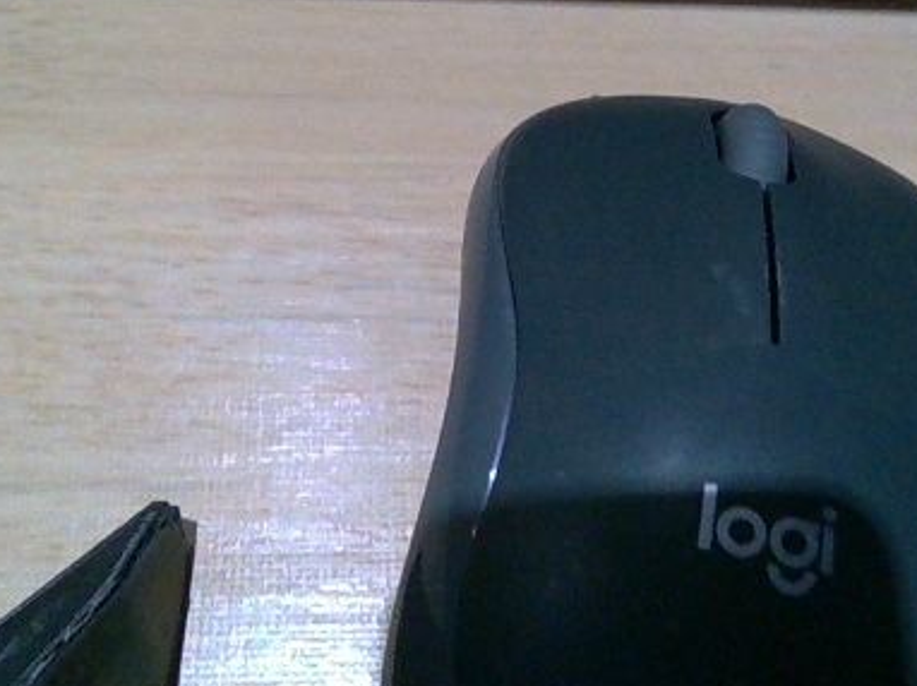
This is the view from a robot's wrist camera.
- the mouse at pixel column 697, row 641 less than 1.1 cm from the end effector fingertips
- nope
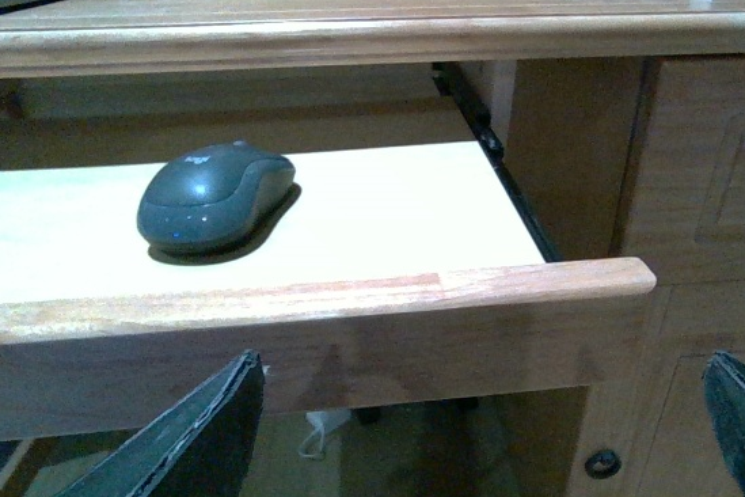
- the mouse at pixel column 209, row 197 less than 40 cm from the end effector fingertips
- yep
